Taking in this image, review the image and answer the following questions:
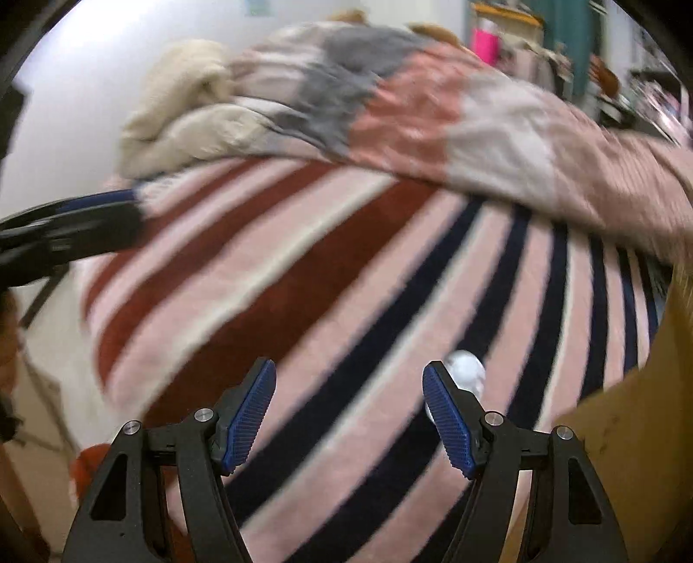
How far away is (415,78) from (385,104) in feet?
0.229

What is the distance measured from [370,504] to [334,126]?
1.607ft

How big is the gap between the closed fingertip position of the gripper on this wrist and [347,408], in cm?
7.2

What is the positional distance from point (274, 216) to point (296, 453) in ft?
0.883

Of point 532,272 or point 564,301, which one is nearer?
point 564,301

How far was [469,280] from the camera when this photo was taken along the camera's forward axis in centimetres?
24.8

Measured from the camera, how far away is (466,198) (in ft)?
1.098

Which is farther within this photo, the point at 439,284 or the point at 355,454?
the point at 439,284

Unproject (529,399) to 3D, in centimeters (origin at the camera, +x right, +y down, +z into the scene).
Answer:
(15.2, 8.6, 17.0)

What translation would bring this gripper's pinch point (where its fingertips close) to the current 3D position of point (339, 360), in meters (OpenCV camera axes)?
(-0.006, 0.015, 0.078)

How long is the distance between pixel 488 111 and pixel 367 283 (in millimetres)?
324

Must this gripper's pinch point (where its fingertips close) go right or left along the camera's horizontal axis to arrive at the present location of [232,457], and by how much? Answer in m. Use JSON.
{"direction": "left", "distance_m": 0.034}

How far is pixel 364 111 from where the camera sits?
35.5 centimetres

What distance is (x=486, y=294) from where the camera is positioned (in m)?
0.236

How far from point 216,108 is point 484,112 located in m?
0.491

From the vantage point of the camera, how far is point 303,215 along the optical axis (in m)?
0.318

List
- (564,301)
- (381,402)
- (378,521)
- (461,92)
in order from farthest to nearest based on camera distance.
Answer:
(461,92)
(564,301)
(381,402)
(378,521)

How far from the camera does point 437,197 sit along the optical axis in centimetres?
33.5

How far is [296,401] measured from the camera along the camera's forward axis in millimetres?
188

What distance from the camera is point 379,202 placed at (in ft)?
1.077

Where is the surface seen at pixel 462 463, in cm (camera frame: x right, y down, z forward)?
(3.6, 5.1, 6.4)

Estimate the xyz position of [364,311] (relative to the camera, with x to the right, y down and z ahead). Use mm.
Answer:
(16, 14, 233)

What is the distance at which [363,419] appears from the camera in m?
0.179

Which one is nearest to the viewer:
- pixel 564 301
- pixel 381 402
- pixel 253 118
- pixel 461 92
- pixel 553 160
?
pixel 381 402

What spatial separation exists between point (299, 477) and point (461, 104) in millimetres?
489

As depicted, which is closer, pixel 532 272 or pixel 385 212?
pixel 532 272

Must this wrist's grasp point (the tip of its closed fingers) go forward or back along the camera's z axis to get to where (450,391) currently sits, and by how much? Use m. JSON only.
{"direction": "back", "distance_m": 0.039}
